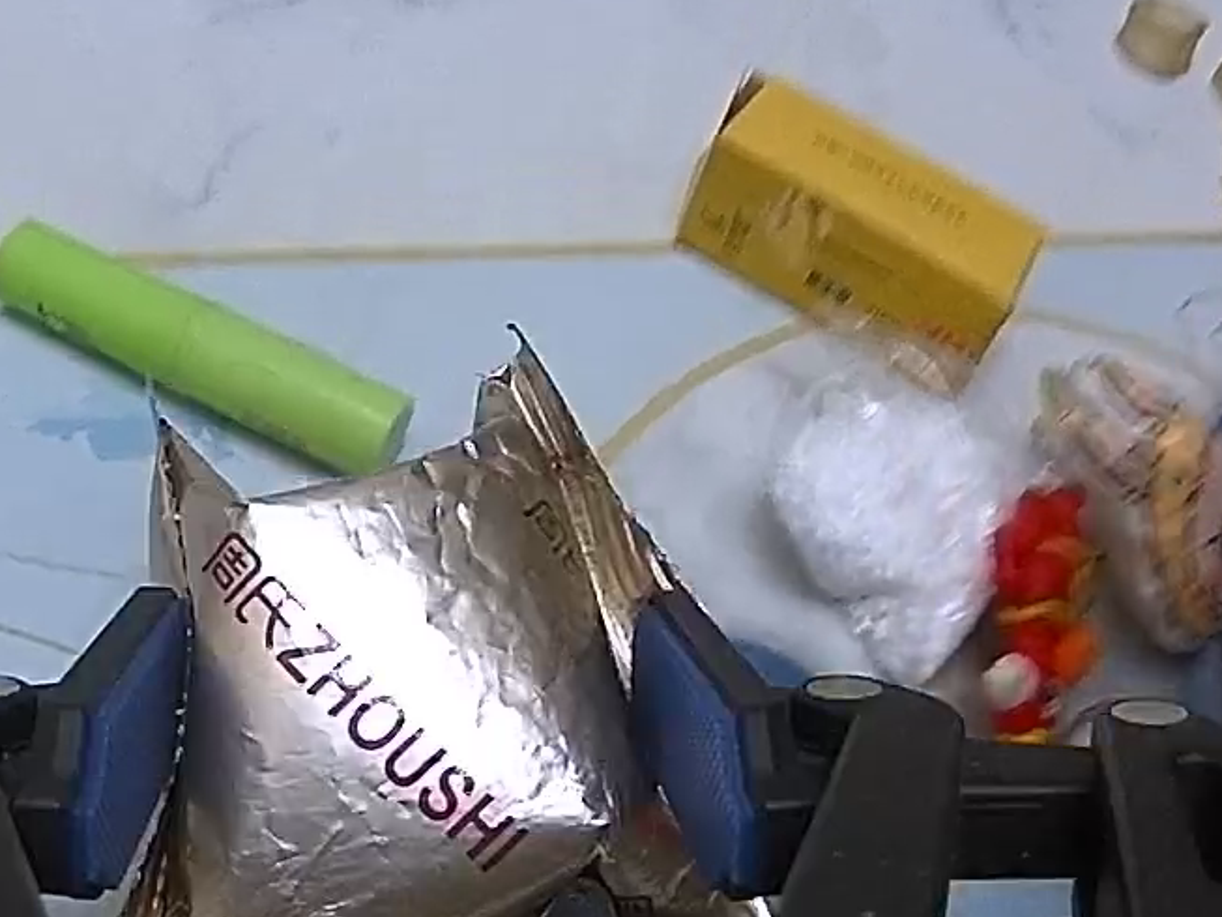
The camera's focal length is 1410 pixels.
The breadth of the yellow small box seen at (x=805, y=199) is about four centimetres.
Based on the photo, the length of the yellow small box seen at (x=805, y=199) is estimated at seven centimetres.
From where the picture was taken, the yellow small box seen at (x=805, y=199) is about twenty-eight centimetres away.
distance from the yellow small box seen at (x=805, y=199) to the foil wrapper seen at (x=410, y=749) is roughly eighteen centimetres
